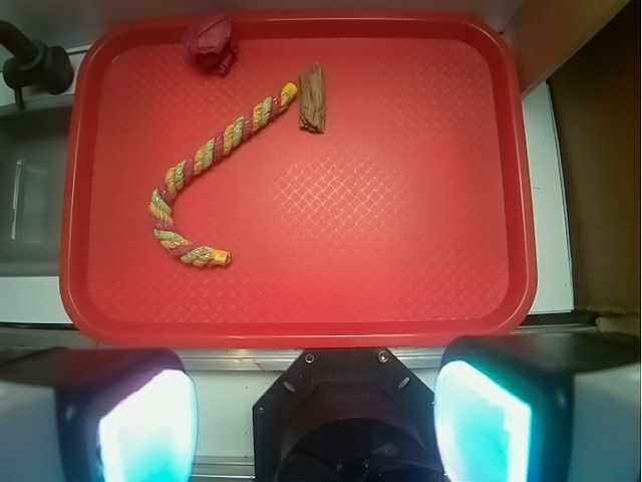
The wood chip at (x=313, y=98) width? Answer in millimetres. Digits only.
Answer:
22
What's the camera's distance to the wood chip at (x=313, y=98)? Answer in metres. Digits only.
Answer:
0.287
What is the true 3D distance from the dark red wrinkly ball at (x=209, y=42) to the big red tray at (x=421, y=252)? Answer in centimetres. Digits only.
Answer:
25.9
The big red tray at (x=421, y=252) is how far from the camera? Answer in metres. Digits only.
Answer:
0.286
